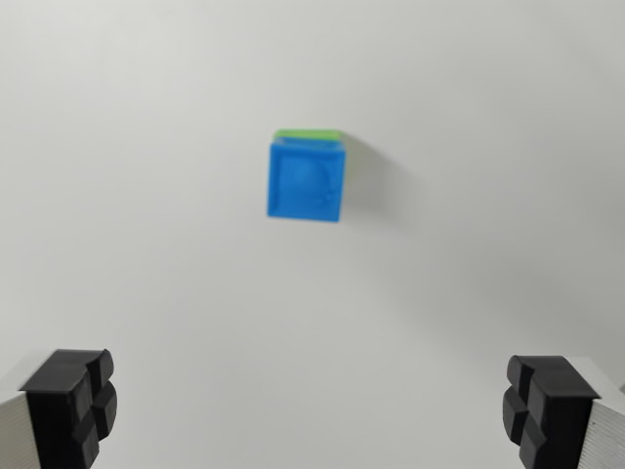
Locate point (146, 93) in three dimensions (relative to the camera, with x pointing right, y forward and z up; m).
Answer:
(-0.151, 0.434, 0.125)

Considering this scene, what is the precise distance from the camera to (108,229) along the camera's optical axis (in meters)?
0.47

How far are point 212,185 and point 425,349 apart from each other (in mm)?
267

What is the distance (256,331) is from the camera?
1.639 feet

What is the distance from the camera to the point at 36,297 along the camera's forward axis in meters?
0.49

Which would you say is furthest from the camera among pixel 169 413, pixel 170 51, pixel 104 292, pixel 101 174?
pixel 169 413

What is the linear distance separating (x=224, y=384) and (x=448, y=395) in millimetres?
235

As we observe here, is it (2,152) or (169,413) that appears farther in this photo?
(169,413)

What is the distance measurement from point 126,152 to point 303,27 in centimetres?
19.2

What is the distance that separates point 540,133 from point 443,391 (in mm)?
273

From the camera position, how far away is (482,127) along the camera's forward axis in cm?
44.3

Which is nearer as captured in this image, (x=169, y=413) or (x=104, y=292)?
(x=104, y=292)

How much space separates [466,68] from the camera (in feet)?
1.41

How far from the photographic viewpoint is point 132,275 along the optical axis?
0.48 m

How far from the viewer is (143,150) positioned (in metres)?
0.45

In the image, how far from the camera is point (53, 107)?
1.436 ft

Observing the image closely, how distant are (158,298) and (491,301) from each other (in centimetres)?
32.9

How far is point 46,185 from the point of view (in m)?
0.46

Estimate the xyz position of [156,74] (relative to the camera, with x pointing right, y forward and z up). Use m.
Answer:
(-0.141, 0.430, 0.140)

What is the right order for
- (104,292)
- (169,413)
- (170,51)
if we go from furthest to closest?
1. (169,413)
2. (104,292)
3. (170,51)

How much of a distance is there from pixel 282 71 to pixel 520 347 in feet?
1.17

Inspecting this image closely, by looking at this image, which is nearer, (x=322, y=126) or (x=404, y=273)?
(x=322, y=126)

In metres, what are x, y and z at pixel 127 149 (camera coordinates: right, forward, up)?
(-0.173, 0.448, 0.078)
